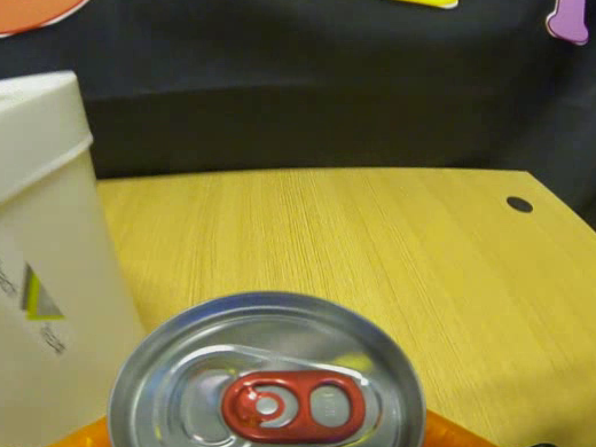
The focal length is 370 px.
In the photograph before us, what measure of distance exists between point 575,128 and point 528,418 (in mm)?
618

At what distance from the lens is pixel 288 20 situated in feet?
1.363

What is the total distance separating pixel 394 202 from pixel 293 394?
48.7cm

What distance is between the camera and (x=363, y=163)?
606 millimetres

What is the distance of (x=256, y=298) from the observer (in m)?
0.109

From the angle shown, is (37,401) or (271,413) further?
(37,401)

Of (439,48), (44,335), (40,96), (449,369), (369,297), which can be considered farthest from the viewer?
(439,48)

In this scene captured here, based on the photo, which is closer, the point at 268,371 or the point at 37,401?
the point at 268,371

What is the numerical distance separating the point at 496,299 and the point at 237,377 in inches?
15.23

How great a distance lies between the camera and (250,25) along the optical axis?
0.413 meters

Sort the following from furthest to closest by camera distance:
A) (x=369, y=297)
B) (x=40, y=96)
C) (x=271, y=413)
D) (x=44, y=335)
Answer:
(x=369, y=297) → (x=44, y=335) → (x=40, y=96) → (x=271, y=413)

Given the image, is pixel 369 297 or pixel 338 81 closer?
pixel 369 297

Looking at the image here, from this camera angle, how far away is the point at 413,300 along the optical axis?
38.1cm

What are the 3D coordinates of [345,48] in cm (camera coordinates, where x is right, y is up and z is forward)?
(6.8, 27.5, 45.2)

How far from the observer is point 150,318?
34.1 centimetres

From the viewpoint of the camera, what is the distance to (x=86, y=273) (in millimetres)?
196

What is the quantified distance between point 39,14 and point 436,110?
2.055 ft

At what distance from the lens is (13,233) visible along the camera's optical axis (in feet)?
0.447

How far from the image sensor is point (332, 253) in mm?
442

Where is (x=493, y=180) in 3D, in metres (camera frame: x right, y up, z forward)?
(0.375, 0.097, 0.628)

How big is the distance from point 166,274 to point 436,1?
1.849 feet

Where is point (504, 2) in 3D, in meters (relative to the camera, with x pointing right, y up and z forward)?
(0.346, 0.417, 0.426)

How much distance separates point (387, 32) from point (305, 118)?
0.193 m
